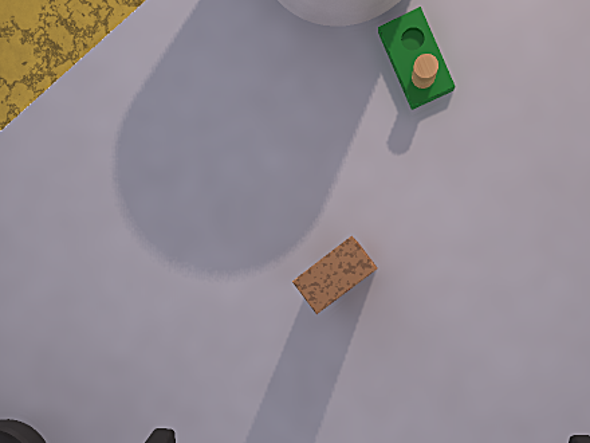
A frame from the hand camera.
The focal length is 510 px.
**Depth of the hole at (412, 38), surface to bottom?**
5mm

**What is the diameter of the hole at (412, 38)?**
18mm

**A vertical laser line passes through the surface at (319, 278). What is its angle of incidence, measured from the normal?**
0 degrees

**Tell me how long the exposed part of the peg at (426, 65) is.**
23mm

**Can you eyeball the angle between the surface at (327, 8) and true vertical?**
1 degree

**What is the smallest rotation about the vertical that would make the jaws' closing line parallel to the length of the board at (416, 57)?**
67 degrees

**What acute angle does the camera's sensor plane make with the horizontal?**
10 degrees

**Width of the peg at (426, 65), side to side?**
18mm

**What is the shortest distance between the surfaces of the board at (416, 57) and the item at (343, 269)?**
116mm

